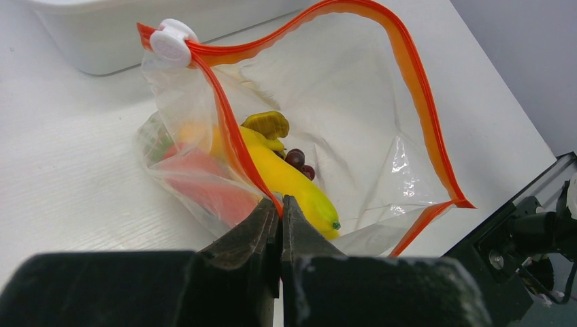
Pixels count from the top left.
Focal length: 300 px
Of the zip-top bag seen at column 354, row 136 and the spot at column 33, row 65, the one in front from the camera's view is the spot at column 33, row 65.
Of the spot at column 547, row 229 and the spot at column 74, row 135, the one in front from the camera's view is the spot at column 74, row 135.
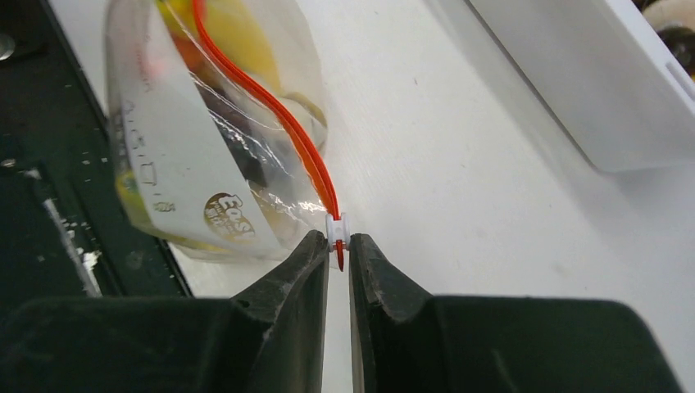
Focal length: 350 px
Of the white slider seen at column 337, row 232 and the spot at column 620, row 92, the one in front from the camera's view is the white slider seen at column 337, row 232.
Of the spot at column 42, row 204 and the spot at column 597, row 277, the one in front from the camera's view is the spot at column 42, row 204.
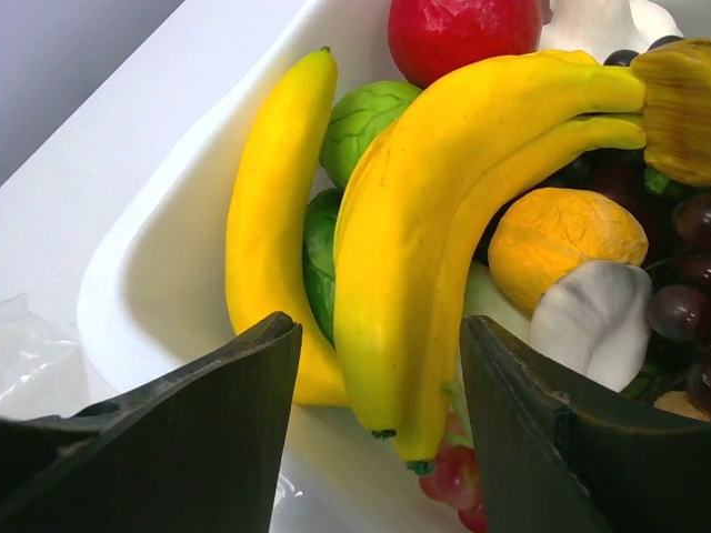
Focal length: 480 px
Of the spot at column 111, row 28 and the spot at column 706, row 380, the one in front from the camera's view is the spot at column 706, row 380.
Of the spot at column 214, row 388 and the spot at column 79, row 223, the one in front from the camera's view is the spot at column 214, row 388.
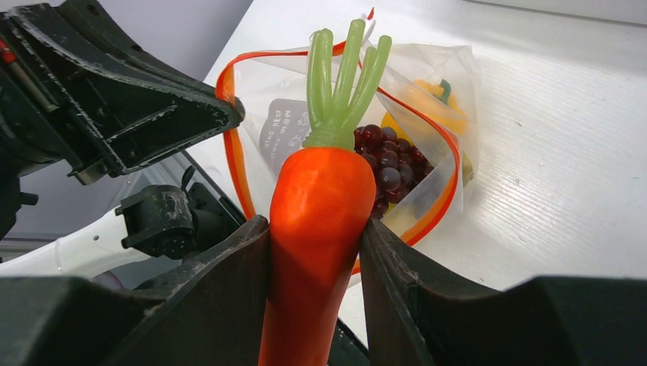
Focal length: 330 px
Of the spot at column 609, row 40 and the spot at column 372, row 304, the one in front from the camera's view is the spot at column 372, row 304.
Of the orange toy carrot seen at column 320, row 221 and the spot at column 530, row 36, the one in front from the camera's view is the orange toy carrot seen at column 320, row 221.
